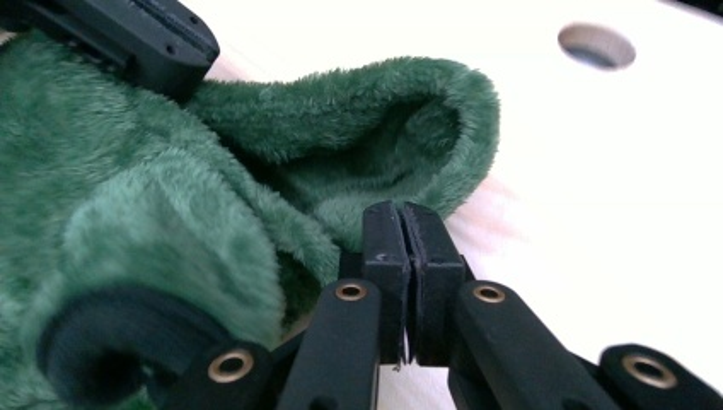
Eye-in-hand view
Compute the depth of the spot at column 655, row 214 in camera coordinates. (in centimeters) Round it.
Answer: 18 centimeters
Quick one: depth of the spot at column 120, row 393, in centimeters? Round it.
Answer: 9 centimeters
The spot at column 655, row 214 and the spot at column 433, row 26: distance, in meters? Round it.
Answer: 0.17 meters
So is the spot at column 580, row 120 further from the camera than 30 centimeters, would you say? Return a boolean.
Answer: False
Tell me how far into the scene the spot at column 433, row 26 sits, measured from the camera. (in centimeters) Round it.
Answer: 25 centimeters
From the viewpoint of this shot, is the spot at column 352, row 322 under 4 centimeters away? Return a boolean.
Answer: False
